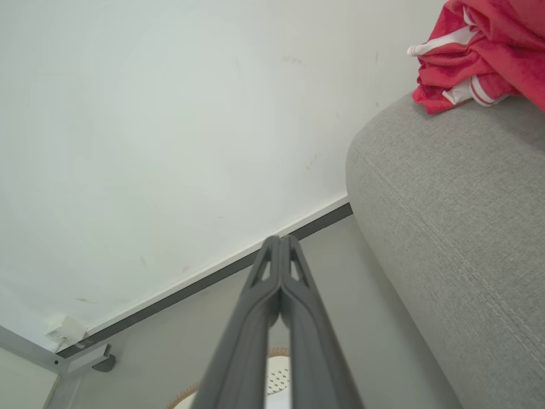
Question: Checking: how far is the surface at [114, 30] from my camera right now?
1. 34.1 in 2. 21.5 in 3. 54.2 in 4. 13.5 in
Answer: 2

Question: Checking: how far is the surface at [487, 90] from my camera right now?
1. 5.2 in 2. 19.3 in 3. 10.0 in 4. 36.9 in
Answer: 3

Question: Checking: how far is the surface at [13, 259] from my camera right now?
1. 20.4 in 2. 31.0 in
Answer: 2

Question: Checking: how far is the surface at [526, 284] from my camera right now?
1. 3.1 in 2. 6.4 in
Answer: 2

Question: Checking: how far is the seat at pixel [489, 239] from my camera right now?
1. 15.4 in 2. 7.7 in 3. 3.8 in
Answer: 2

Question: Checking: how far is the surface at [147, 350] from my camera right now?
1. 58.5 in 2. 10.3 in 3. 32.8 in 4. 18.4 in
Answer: 3

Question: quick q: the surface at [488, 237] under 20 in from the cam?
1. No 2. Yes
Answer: 2

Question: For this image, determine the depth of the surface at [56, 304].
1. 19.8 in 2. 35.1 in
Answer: 2

